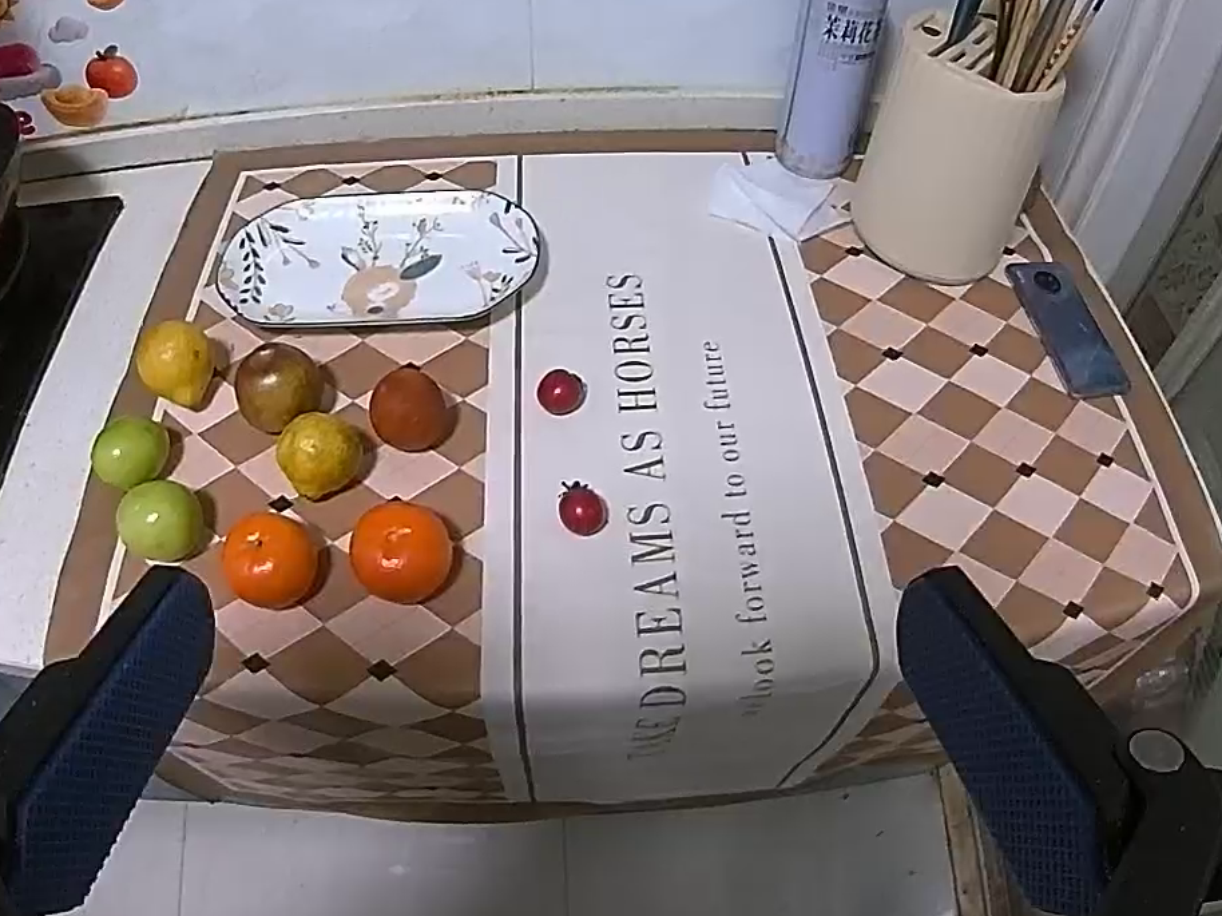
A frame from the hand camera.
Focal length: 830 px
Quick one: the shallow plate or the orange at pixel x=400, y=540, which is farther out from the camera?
the shallow plate
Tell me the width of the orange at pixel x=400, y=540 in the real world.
approximately 65 millimeters
